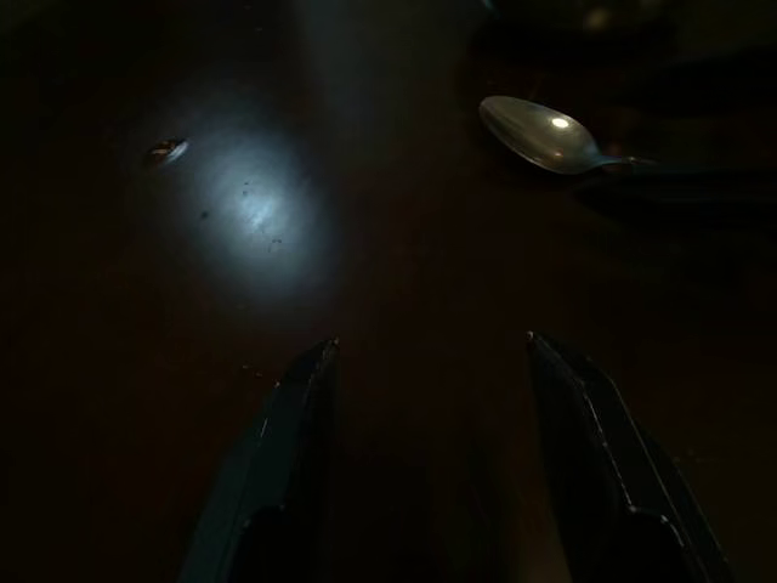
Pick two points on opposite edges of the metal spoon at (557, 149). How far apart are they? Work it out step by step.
Physical size ≈ 2.5 cm
Opposite edges: (548, 169), (573, 119)
Apparent size = √((573 − 548)² + (169 − 119)²) = 56 px
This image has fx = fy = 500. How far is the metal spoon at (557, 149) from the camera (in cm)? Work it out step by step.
Distance from the camera = focal length × physical size ÷ apparent size = 500 × 2.5 ÷ 56 = 22.3 cm
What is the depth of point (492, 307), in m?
0.17
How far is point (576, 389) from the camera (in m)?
0.08
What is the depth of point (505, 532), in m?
0.12
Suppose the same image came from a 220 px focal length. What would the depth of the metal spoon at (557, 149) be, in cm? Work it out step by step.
Distance from the camera = focal length × physical size ÷ apparent size = 220 × 2.5 ÷ 56 = 9.8 cm
